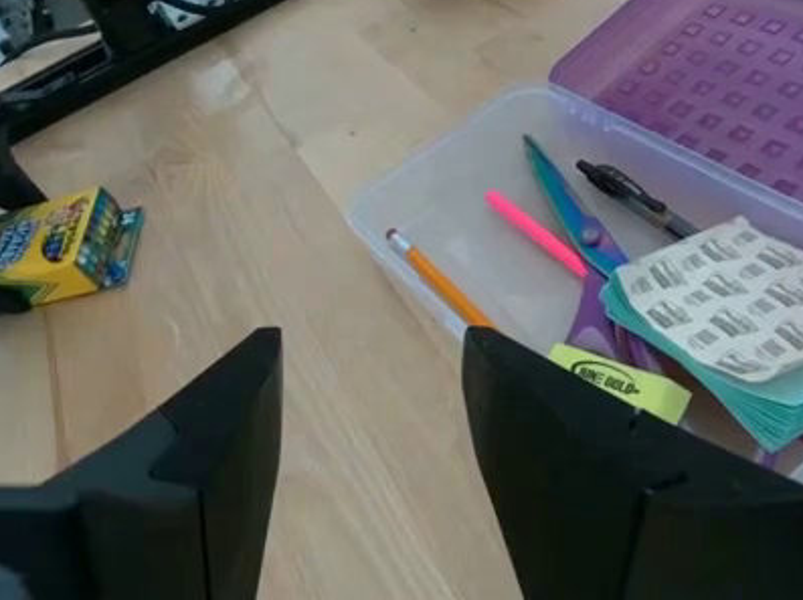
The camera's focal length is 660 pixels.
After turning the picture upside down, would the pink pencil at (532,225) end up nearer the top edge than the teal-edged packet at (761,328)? No
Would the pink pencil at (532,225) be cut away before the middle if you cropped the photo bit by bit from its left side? No
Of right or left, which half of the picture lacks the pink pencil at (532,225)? Left
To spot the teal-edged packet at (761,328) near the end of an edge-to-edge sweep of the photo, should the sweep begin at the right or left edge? Left
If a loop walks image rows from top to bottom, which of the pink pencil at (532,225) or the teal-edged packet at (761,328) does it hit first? The pink pencil
